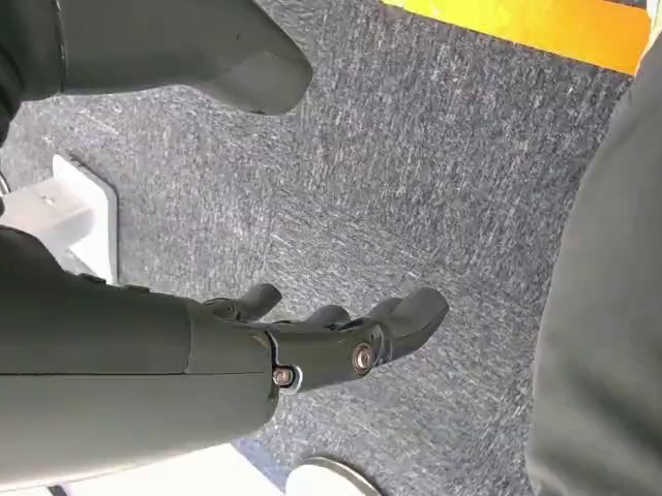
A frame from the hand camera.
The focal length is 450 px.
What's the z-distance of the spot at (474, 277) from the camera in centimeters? 64.3 centimetres
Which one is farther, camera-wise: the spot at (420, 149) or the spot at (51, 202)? The spot at (51, 202)
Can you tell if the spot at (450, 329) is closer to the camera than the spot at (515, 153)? Nope
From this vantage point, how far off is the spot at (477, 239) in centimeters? 62.3 centimetres
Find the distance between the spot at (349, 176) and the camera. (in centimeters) 71.3 centimetres
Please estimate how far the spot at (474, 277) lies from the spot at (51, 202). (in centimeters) 112.4 centimetres
